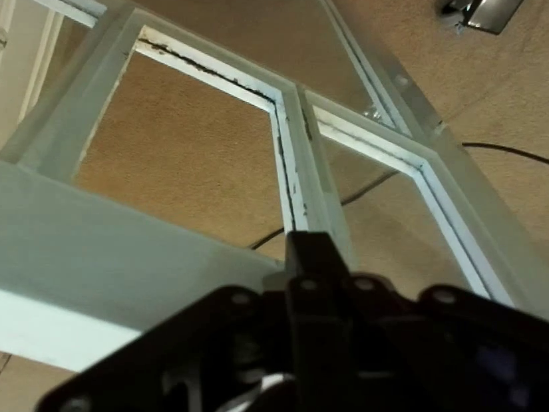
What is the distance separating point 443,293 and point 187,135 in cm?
102.1

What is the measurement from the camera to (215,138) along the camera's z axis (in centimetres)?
111.2

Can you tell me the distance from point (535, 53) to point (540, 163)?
283 millimetres

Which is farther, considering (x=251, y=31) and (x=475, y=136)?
(x=475, y=136)

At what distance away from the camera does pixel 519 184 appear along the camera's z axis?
1.268 metres

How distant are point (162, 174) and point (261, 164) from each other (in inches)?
9.42

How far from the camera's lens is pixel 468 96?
44.00 inches

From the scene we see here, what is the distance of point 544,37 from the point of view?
106.0 centimetres

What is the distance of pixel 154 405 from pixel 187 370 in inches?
0.52

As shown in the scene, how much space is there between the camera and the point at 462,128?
3.823 feet

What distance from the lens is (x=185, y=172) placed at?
1.157 m

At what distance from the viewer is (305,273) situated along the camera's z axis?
0.139 m

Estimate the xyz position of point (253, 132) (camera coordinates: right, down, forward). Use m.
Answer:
(-0.049, -0.168, 1.111)

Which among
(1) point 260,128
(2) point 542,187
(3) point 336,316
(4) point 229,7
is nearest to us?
(3) point 336,316

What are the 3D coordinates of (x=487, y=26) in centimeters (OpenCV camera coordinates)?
(38.0, -32.3, 92.3)

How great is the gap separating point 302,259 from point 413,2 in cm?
96.9

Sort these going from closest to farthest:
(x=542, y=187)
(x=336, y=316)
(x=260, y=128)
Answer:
(x=336, y=316), (x=260, y=128), (x=542, y=187)

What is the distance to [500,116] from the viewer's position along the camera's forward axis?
1.155 m

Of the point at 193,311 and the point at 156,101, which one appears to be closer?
the point at 193,311

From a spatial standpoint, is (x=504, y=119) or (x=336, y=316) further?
(x=504, y=119)

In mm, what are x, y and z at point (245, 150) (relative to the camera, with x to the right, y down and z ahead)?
(-70, -129, 1137)

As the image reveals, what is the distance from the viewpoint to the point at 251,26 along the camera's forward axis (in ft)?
3.201
